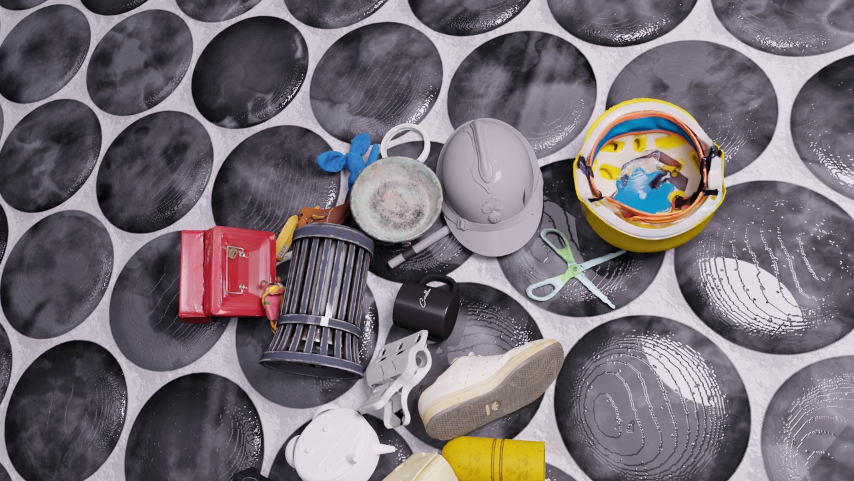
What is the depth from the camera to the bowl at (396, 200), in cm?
104.3
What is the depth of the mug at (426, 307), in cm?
100.5
